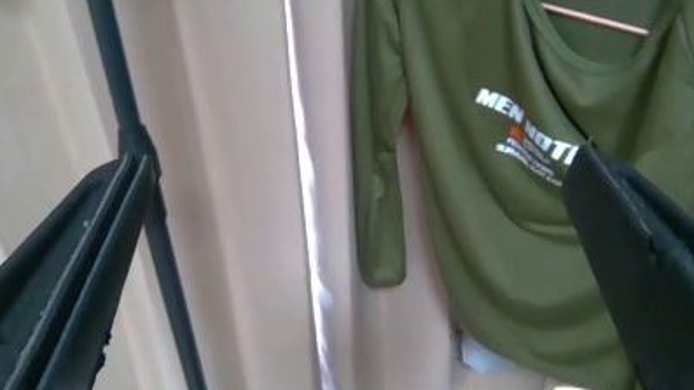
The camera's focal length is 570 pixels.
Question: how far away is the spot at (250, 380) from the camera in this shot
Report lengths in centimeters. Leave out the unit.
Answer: 104.1

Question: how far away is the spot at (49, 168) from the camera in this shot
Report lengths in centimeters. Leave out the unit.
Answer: 71.6

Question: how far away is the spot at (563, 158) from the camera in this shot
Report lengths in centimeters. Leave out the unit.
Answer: 57.6

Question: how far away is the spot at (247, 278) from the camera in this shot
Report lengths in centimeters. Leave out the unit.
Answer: 88.6

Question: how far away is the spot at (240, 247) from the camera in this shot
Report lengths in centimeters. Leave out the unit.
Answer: 84.9

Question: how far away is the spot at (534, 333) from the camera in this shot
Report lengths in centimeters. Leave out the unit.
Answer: 72.7

